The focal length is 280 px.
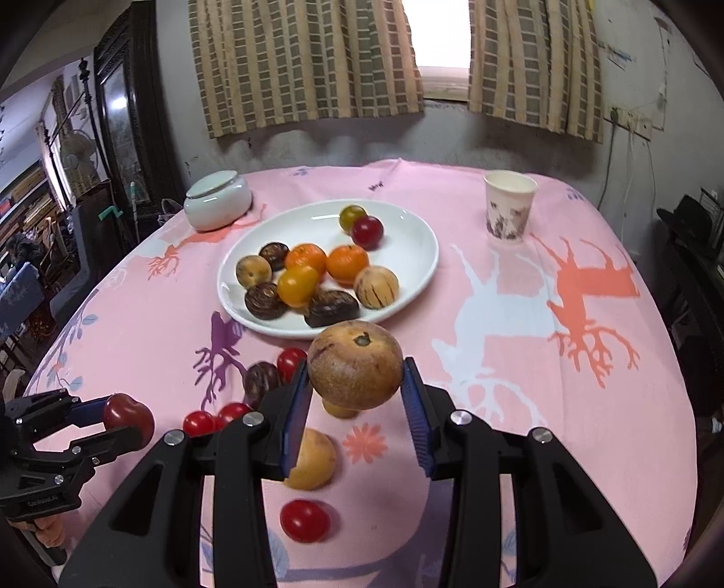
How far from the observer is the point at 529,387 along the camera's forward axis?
0.601 ft

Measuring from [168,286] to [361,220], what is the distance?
29.8 cm

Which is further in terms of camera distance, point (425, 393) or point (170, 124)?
point (170, 124)

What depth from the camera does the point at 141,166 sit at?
1001mm

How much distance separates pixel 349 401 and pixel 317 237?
30.3 centimetres

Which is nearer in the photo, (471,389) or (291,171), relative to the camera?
(471,389)

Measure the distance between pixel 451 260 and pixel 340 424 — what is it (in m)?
0.22

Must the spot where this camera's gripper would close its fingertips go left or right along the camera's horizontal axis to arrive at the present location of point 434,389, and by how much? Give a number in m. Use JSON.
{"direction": "right", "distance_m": 0.027}

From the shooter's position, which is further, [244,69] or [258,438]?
[244,69]

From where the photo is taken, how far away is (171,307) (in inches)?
12.27

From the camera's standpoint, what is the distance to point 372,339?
0.12m

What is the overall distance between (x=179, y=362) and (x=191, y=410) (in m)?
0.07

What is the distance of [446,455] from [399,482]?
0.394 ft

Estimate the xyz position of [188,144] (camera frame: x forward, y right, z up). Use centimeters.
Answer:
(111.8, -91.0, 80.8)

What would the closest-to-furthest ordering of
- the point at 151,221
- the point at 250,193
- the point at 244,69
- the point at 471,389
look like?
the point at 471,389
the point at 250,193
the point at 244,69
the point at 151,221

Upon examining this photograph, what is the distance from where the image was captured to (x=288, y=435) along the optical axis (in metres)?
0.07

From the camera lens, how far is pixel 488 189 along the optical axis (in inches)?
11.62

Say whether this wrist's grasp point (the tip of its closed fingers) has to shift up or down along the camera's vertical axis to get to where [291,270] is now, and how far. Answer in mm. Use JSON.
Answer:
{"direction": "up", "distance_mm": 61}

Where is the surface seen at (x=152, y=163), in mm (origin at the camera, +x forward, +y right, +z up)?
(1007, -1047, 671)

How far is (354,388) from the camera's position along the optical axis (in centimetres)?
10.0

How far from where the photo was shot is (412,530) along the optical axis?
12.8 centimetres

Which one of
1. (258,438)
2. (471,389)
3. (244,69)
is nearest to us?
(258,438)

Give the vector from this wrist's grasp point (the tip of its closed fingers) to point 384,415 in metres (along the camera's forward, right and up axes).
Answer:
(0.065, 0.019, -0.054)

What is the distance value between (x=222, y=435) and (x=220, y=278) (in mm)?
256

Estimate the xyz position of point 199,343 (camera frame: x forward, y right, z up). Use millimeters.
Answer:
(265, -173, -52)

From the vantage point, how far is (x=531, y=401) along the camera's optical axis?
0.17 meters

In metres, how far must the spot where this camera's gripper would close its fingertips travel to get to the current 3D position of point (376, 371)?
0.03
